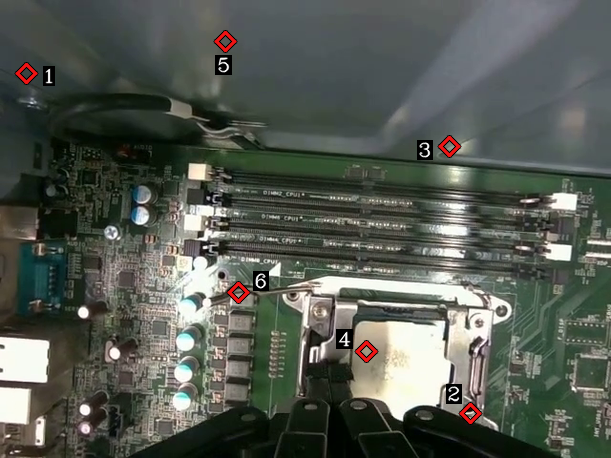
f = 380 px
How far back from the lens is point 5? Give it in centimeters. ~8.0 cm
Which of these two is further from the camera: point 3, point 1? Point 3
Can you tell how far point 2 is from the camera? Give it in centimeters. ~16.6 cm
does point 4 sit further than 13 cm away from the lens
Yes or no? Yes
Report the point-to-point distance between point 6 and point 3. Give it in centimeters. ~10.4 cm
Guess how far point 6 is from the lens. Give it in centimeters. ~16.4 cm
